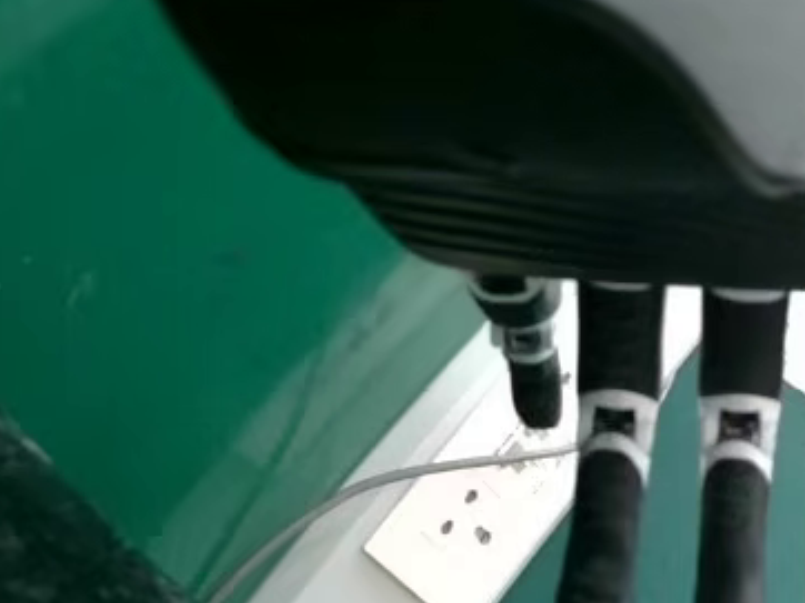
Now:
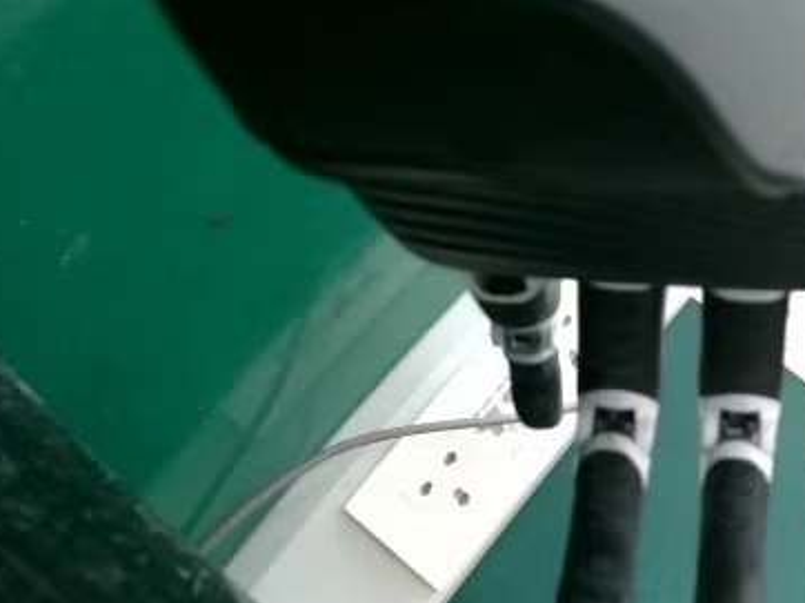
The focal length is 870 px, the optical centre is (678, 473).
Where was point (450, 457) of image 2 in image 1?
[471, 495]
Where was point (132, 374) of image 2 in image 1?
[143, 417]
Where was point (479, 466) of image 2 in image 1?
[500, 503]
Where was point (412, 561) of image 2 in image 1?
[432, 601]
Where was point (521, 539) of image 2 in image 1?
[543, 577]
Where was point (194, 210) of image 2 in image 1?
[207, 245]
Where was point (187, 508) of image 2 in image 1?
[202, 551]
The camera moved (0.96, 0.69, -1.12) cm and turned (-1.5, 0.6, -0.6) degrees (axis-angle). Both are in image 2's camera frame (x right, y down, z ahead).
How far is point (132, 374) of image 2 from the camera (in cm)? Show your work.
In image 1: (143, 417)
Lens distortion: too large to triangulate
Depth by eye ≈ 27.2 cm
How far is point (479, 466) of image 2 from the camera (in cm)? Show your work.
In image 1: (500, 503)
Lens distortion: small
Without the rotation = (500, 503) rotated by (1.5, -0.6, 0.6) degrees = (490, 478)
Parallax in y = 478 - 466 = 12 px
Pixels from centre = 478 - 473 = 5 px
Depth = (focal length × move down - pixels from centre × move ahead) / parallax = (870 × 0.69 - 5 × (-1.12)) / 12 = (600.3 - (-5.6)) / 12 = 605.9 / 12 = 50.5 cm
